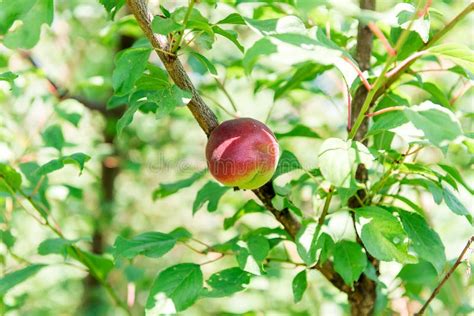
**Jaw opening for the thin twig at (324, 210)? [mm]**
3 millimeters

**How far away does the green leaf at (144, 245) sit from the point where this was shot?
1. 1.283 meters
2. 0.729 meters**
2

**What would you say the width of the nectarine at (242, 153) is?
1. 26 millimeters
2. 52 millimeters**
2

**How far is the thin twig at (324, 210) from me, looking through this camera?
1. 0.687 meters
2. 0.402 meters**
1

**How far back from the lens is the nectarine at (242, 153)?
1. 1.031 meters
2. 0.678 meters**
2

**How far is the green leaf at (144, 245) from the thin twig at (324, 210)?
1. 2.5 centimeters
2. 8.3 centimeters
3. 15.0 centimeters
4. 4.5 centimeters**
3

